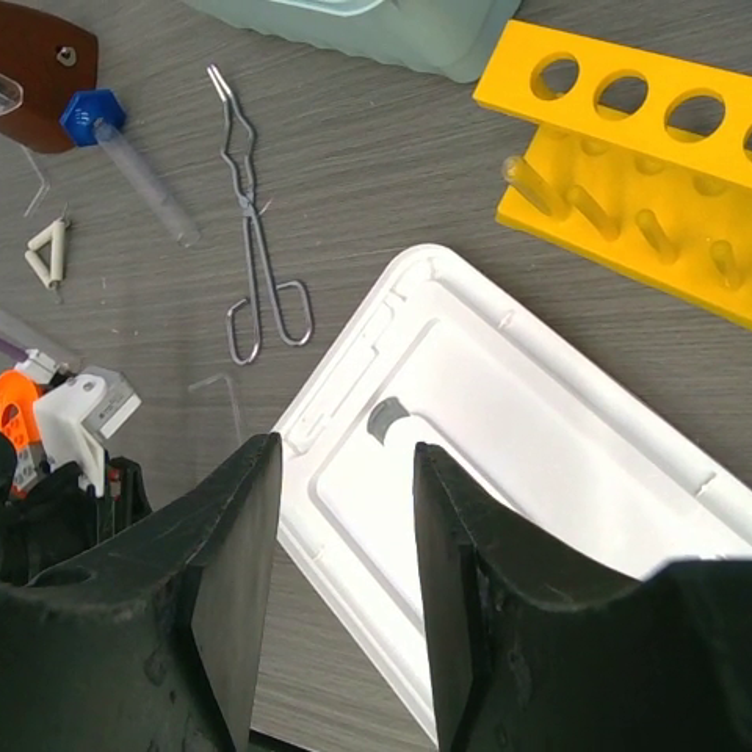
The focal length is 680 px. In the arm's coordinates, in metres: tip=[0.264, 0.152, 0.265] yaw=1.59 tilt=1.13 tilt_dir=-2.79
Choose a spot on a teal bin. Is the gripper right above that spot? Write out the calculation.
Teal bin: at (423, 35)
Spot straight below the gripper: (620, 466)
Gap right in the image ~ -0.067 m
Gap up in the image ~ 0.222 m
Image right, in the arm's axes = (cos(yaw), sin(yaw)) = (cos(1.59), sin(1.59)) = (-0.019, 1.000)
Image up, in the arm's axes = (-sin(yaw), cos(yaw)) = (-1.000, -0.019)
Move = gap right * image right + gap up * image up = -0.067 * (-0.019, 1.000) + 0.222 * (-1.000, -0.019) = (-0.221, -0.071) m
Target = tip + move = (0.264, 0.152) + (-0.221, -0.071) = (0.043, 0.081) m
Distance to move = sqrt((-0.221)**2 + (-0.071)**2) = 0.232 m
Lined up (within 0.02 m)? 0.232 >= 0.02, so no
